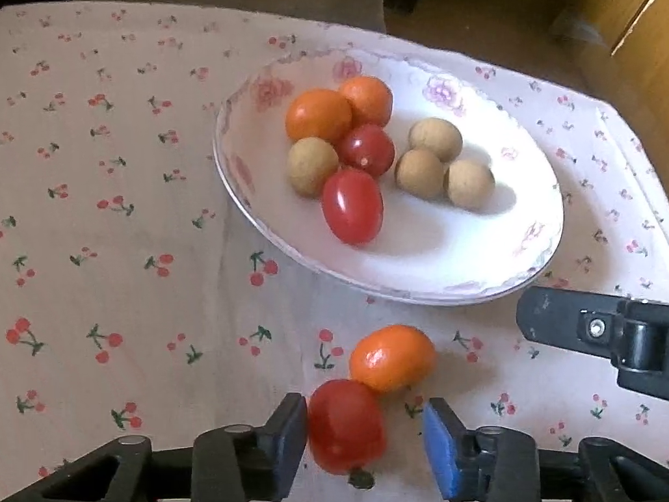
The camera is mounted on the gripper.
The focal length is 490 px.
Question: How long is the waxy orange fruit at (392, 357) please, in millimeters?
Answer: ~35 millimeters

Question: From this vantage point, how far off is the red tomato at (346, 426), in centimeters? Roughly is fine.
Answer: ~16 centimeters

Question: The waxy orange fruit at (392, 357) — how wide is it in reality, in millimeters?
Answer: ~24 millimeters

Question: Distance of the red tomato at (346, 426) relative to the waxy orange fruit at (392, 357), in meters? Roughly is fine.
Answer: ~0.03 meters

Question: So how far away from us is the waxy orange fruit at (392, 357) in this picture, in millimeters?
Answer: ~182 millimeters

